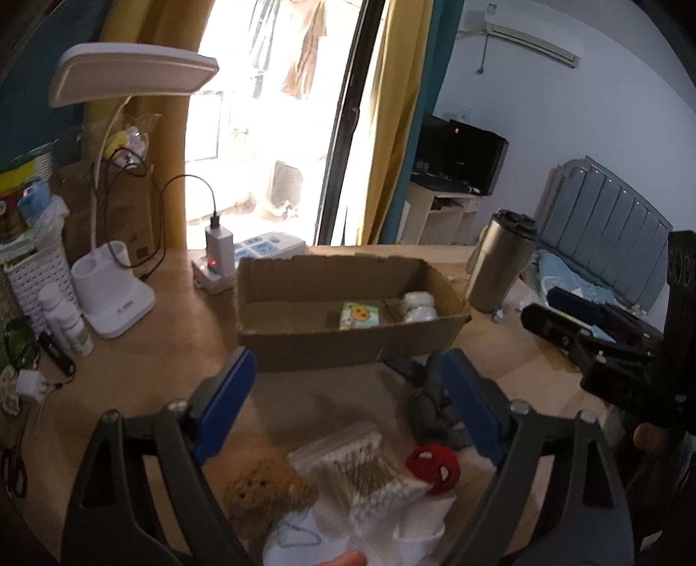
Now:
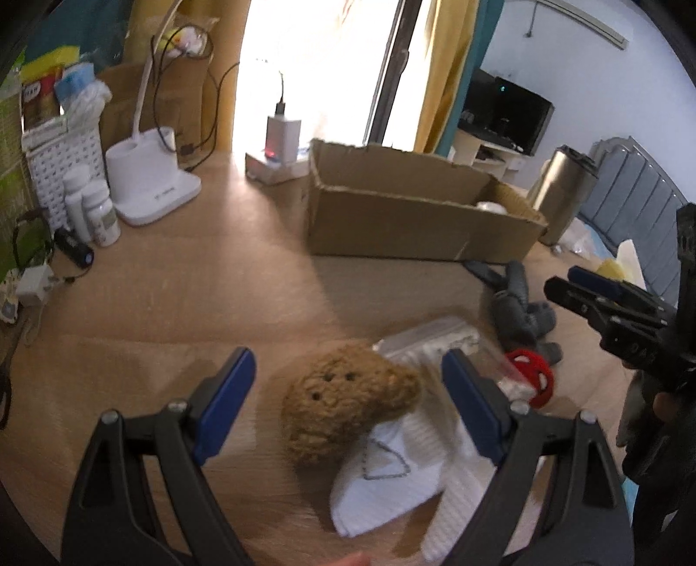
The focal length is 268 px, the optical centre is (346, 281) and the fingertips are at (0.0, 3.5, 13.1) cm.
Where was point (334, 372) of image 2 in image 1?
[253, 480]
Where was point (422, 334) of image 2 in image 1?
[328, 443]
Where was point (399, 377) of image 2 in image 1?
[297, 486]
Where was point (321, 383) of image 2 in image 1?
[245, 487]
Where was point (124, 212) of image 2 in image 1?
[94, 326]
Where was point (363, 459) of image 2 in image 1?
[278, 535]
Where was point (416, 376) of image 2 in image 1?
[310, 485]
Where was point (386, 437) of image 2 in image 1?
[297, 520]
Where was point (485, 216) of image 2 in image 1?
[395, 329]
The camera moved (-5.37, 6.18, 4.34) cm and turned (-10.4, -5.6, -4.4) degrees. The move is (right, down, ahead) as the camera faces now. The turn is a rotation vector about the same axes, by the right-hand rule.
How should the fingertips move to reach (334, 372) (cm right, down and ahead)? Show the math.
Same point in image 1: (253, 480)
Lens distortion: too large to triangulate
Depth ≈ 13.0 cm
Right of the camera ≈ -0.6 cm
Down from the camera ≈ 4.6 cm
From the fingertips = (right, down, depth) - fingertips = (-0.6, 4.6, 13.0) - (0.0, 3.5, 13.1) = (-0.6, 1.1, -0.1) cm
Would the fingertips close on that exact spot? maybe
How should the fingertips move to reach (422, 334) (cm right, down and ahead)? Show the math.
Same point in image 1: (328, 443)
Lens distortion: too large to triangulate
Depth ≈ 16.8 cm
Right of the camera ≈ 5.0 cm
Down from the camera ≈ 3.4 cm
From the fingertips = (right, down, depth) - fingertips = (5.0, 3.4, 16.8) - (0.0, 3.5, 13.1) = (5.0, -0.1, 3.7) cm
Would the fingertips close on that exact spot? no
